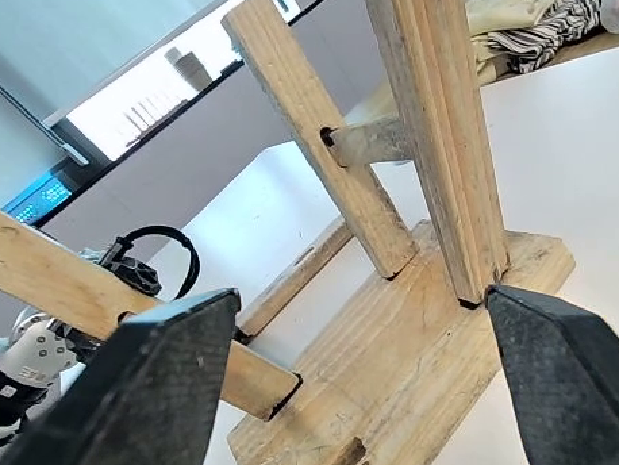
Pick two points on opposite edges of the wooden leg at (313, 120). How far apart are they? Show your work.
Physical size ≈ 18.9 cm
Edge pixels: (242, 4), (403, 265)
Apparent size = √((403 − 242)² + (265 − 4)²) = 307 px
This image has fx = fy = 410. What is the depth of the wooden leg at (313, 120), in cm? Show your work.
Depth = focal length × physical size / apparent size = 410 × 18.9 / 307 = 25.2 cm
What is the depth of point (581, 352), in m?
0.064
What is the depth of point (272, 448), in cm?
25.4
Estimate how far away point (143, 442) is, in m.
0.064
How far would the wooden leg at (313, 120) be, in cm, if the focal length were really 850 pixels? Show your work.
Depth = focal length × physical size / apparent size = 850 × 18.9 / 307 = 52.3 cm
